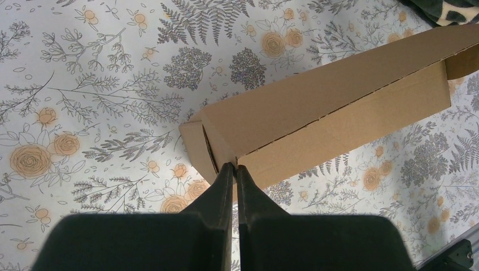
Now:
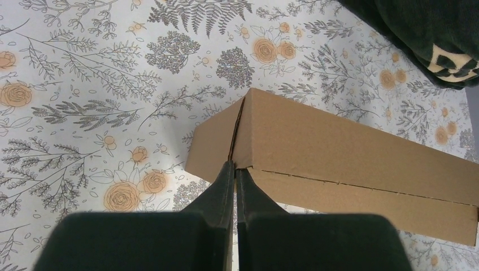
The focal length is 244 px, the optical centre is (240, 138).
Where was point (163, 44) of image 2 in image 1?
[177, 63]
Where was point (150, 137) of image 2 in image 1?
[185, 153]
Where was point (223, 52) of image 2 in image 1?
[234, 57]
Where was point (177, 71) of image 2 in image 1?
[195, 87]
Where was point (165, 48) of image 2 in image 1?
[180, 66]
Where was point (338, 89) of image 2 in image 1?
hidden
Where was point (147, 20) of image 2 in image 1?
[157, 42]
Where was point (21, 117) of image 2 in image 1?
[77, 162]
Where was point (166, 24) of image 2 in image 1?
[175, 42]
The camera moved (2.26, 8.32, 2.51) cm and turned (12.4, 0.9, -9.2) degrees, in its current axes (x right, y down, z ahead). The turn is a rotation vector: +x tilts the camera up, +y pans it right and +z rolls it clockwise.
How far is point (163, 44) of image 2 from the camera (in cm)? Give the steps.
Same point in image 1: (177, 63)
Lens distortion: small
Without the rotation = (177, 63) rotated by (-12.4, -0.9, 9.2) degrees = (184, 109)
Parallax in y = 109 − 44 = 65 px
Pixels from centre = 109 − 138 = -29 px
Depth = (focal length × move down − pixels from centre × move ahead) / parallax = (244 × 8.32 − (-29) × 2.51) / 65 = (2030.08 − (-72.79)) / 65 = 2102.87 / 65 = 32.4 cm
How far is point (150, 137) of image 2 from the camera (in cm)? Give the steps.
Same point in image 1: (185, 153)
Lens distortion: small
Without the rotation = (185, 153) rotated by (-12.4, -0.9, 9.2) degrees = (173, 198)
Parallax in y = 198 − 137 = 61 px
Pixels from centre = 198 − 138 = 60 px
Depth = (focal length × move down − pixels from centre × move ahead) / parallax = (244 × 8.32 − 60 × 2.51) / 61 = (2030.08 − 150.6) / 61 = 1879.48 / 61 = 30.8 cm
